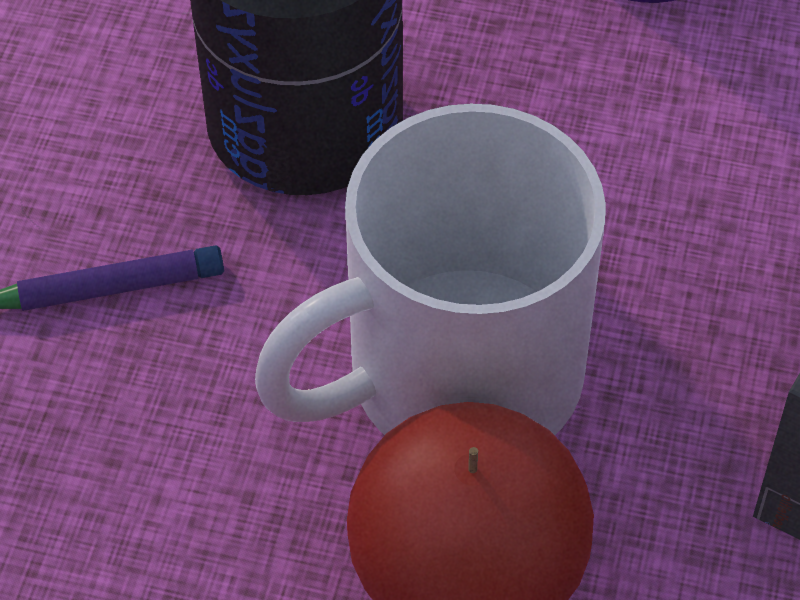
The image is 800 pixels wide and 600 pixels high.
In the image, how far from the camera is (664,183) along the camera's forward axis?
2.352 ft

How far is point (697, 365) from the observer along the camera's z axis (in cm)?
67.6

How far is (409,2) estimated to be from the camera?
763mm

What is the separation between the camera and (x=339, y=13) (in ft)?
2.09

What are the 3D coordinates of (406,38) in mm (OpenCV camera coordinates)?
(2, -94, 753)

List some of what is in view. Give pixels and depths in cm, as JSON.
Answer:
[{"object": "pen", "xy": [113, 279], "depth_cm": 68.5}]

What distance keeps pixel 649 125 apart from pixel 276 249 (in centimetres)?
13.9

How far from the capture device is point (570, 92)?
73.9cm

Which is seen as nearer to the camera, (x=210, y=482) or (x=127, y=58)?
(x=210, y=482)

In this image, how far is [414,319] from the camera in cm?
59.4

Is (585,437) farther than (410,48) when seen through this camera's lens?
No

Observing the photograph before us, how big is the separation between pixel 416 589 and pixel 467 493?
3.0cm

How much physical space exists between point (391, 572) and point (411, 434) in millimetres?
40

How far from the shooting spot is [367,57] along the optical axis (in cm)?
66.1

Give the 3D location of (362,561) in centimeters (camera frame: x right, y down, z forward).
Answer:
(-1.1, 7.4, 59.3)

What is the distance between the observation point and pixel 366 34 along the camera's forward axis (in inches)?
25.68

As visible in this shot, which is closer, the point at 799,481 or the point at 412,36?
the point at 799,481

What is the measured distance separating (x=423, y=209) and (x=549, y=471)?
11.1 cm
